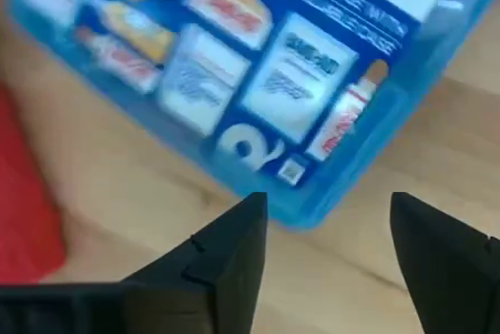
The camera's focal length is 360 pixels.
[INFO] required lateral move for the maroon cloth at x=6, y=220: Left.
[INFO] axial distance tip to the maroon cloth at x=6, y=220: 3.0 inches.
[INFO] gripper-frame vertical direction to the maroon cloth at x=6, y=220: Down.
